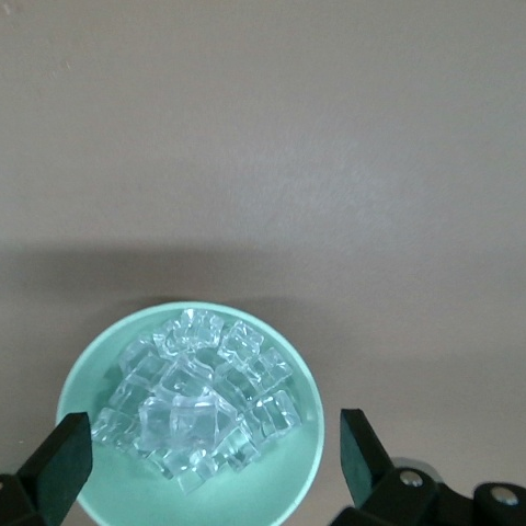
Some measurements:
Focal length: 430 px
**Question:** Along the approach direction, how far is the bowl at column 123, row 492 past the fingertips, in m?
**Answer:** 0.059 m

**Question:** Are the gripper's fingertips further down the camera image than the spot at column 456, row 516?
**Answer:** no

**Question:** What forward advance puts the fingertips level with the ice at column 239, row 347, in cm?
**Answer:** 6.3 cm

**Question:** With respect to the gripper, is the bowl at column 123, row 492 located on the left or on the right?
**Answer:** left

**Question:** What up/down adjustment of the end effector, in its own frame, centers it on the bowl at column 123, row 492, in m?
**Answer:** down: 0.072 m

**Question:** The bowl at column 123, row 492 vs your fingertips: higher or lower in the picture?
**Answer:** lower

